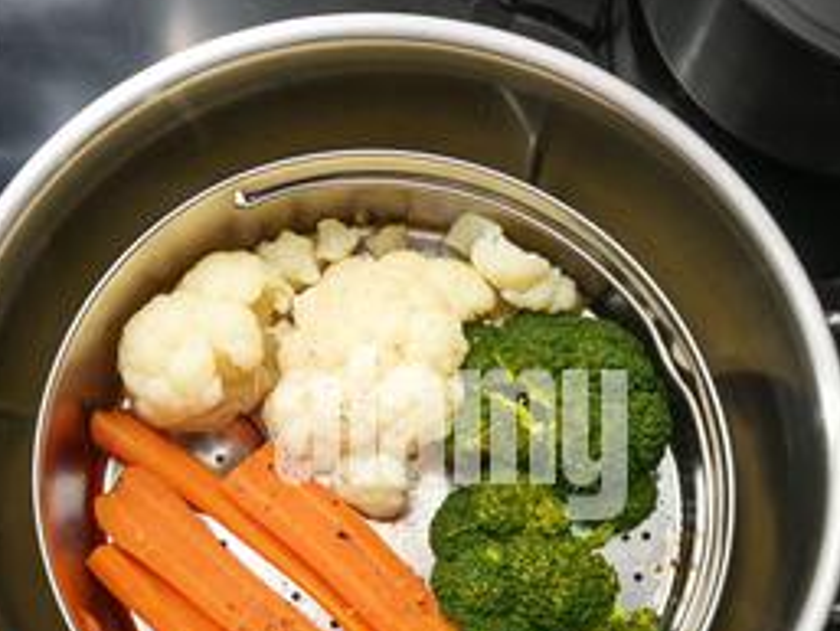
What's the straight distance from the white cauliflower located at (370, 374) over to the stainless steel pot located at (410, 116)? Reply in plain English. The distance separating the white cauliflower located at (370, 374) and the stainless steel pot located at (410, 116) is roughly 8.0 cm.
The broccoli floret located at (554, 407) — depth? Reply in plain English. The broccoli floret located at (554, 407) lies at roughly 58.2 cm from the camera.
To grasp the broccoli floret located at (554, 407), what opening width is needed? Reply in plain English. For the broccoli floret located at (554, 407), the width is 6.4 cm.
open gripper how much for the white cauliflower located at (370, 374)? Reply in plain English. The white cauliflower located at (370, 374) has a width of 7.3 cm.
